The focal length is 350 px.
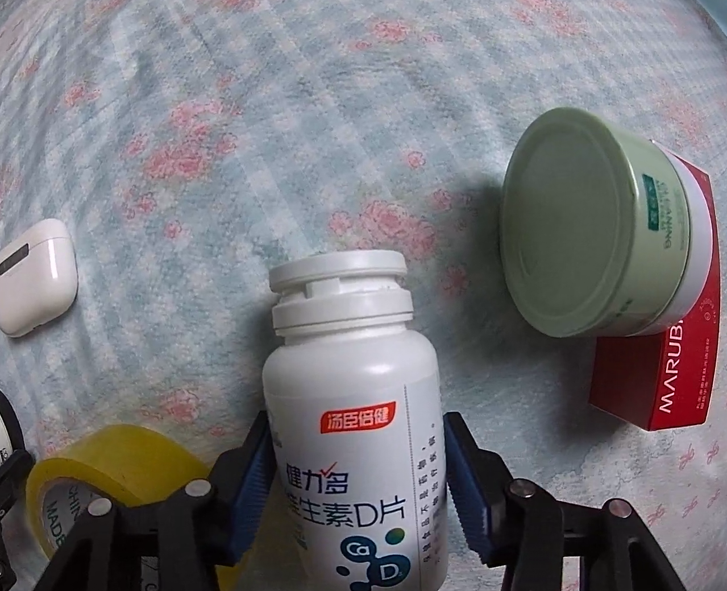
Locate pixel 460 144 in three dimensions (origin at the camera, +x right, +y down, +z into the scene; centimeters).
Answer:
(3.6, -5.7, 11.8)

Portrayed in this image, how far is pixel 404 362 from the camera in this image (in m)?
0.078

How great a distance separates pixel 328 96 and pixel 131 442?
0.148m

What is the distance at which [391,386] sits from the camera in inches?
2.94

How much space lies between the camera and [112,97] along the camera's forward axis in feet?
0.373

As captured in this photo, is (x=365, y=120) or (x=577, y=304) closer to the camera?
(x=577, y=304)

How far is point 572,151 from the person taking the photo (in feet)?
0.248

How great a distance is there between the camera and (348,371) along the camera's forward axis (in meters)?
0.074

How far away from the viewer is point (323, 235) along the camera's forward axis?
0.378 feet

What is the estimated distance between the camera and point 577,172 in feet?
0.245

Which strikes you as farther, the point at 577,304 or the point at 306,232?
the point at 306,232

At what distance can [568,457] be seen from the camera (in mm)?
115

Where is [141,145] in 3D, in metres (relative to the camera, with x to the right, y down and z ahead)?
(-0.090, -0.064, 0.113)

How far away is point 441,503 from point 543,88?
16.4 centimetres

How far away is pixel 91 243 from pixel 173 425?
0.272 ft

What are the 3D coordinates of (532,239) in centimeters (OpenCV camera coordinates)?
(5.2, -1.8, 9.9)

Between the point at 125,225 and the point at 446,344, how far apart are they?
129 mm

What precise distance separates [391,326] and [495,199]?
0.070 metres

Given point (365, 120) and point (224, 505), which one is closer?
point (224, 505)

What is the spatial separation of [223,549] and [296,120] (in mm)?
134

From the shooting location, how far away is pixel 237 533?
2.49 inches
